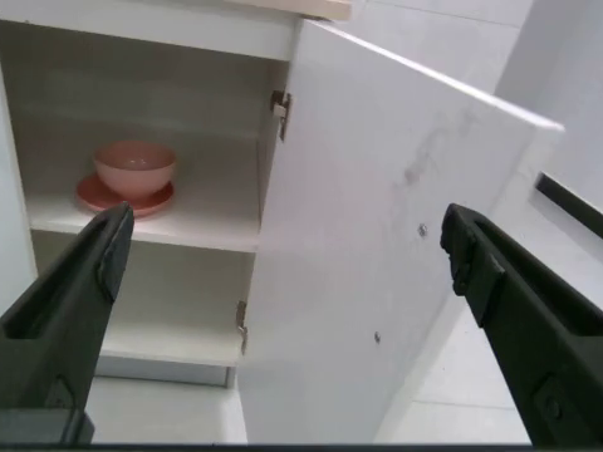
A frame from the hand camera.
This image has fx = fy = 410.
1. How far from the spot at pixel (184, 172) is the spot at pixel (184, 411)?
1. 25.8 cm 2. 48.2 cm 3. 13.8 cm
2
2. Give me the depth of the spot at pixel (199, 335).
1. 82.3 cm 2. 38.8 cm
1
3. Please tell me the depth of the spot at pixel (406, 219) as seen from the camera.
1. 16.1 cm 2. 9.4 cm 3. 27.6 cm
3
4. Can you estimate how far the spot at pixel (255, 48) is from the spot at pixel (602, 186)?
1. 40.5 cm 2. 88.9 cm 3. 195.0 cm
3
